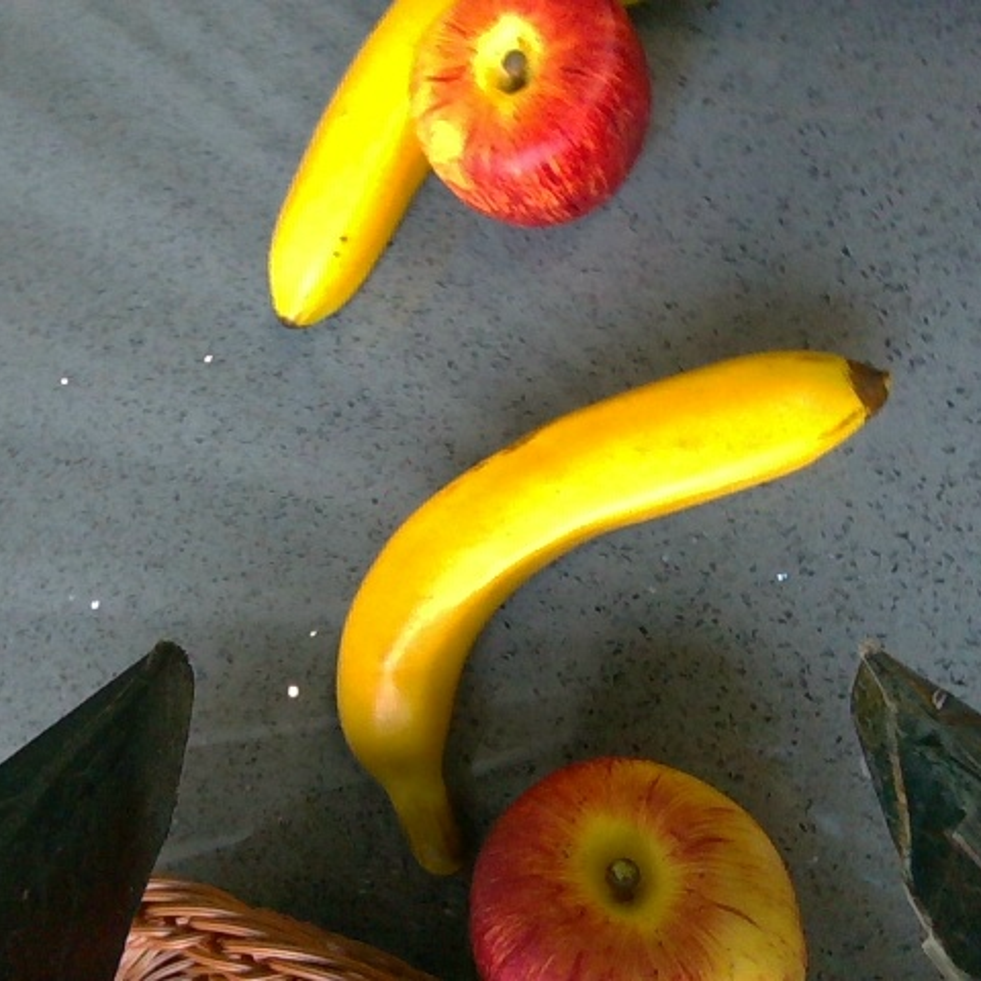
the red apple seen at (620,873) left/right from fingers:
Right 3.1 cm.
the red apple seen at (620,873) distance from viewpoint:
17.7 cm.
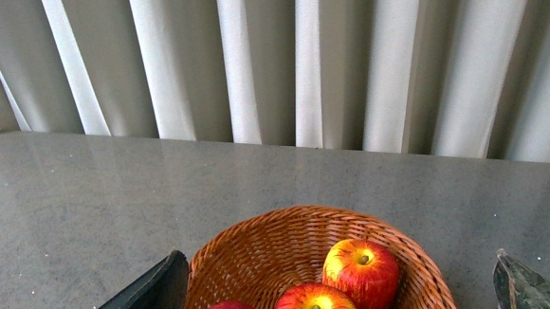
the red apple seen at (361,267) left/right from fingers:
Right 4.4 cm.
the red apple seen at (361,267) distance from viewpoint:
33.7 cm.
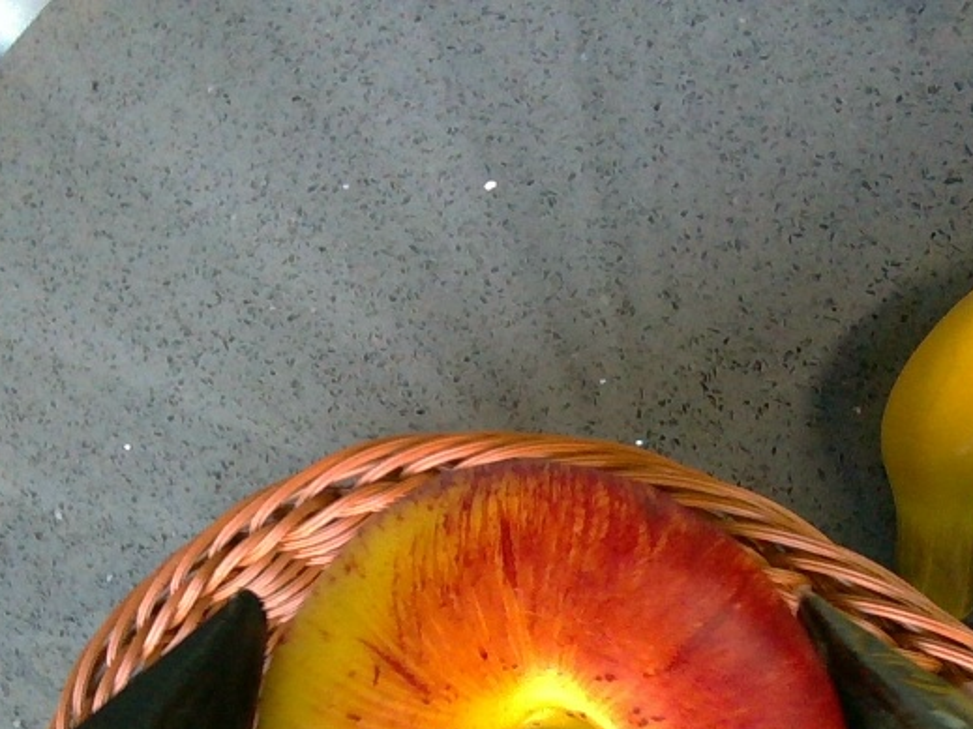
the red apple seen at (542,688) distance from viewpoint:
7.9 cm.
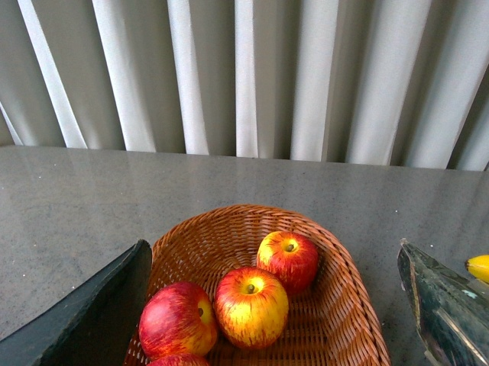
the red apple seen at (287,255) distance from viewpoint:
33.5 cm.
